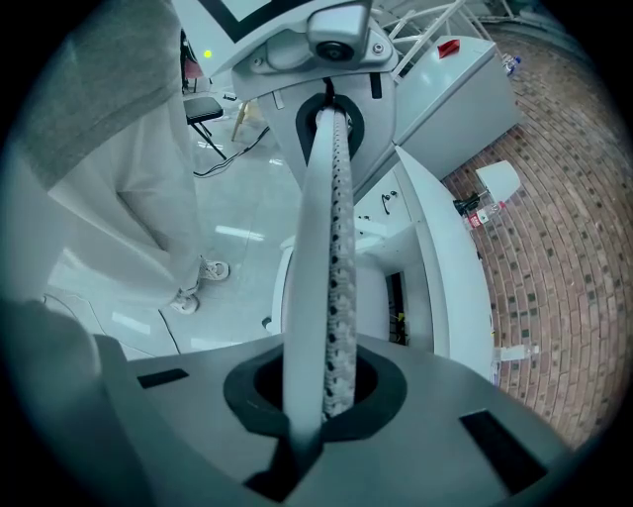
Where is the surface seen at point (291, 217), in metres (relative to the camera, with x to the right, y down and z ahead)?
(-0.199, -0.264, 1.048)

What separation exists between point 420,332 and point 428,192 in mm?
750

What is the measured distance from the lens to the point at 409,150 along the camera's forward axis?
2.408 feet

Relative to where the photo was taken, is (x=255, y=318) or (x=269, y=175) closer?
(x=255, y=318)

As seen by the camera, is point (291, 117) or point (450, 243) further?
point (450, 243)

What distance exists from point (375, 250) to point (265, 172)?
3.427 feet

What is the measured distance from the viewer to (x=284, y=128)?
0.084 metres

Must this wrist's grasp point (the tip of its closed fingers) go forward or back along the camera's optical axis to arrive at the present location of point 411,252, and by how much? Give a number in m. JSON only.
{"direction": "forward", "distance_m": 0.588}

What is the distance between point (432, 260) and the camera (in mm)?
382

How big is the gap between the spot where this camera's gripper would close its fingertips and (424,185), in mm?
652

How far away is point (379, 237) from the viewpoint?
63.5 centimetres

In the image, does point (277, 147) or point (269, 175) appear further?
point (277, 147)

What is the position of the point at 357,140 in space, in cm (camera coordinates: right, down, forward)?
(2.6, -7.6, 8.3)

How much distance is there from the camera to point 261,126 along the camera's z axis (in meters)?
1.315

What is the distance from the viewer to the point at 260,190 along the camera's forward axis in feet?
3.363

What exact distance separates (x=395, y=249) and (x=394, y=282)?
0.689 meters

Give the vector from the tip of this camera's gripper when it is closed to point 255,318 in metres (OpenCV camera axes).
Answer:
(-0.341, 0.301, 0.643)

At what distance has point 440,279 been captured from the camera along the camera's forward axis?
335mm

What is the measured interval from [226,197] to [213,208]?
0.121m

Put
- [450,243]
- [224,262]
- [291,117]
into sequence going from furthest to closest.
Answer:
[224,262] → [450,243] → [291,117]

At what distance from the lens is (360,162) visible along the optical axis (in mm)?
97

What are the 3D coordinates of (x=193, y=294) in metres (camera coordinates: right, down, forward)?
(-0.680, 0.220, 0.655)

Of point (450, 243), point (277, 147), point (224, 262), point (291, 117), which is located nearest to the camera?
point (291, 117)

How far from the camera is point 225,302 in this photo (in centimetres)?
71.0

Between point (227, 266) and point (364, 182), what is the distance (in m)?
1.079

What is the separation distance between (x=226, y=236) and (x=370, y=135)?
0.958 m

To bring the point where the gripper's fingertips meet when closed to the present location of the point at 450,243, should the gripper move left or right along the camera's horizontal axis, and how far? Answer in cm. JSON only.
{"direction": "right", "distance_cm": 45.2}
